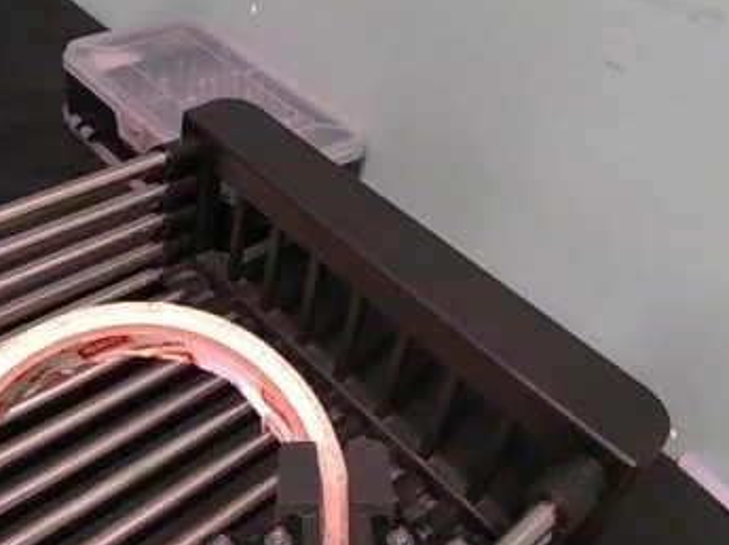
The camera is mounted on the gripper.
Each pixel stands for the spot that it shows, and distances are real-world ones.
Q1. Point 290,503 is how far from point 459,119?
A1. 9.7 in.

Q2. Depth of point 214,512 from the viewer?
A2. 11.5 in.

Q3. If I'm looking through this camera, how far away is point 427,127?
A3. 15.4 in.

Q4. Point 689,537 from point 214,512, distance?
A4. 7.1 in.

Q5. camera to point 546,108 distance pls
A5. 13.3 in.

Q6. Point 459,119: less than 30 in from camera? True or false?
A6. True.

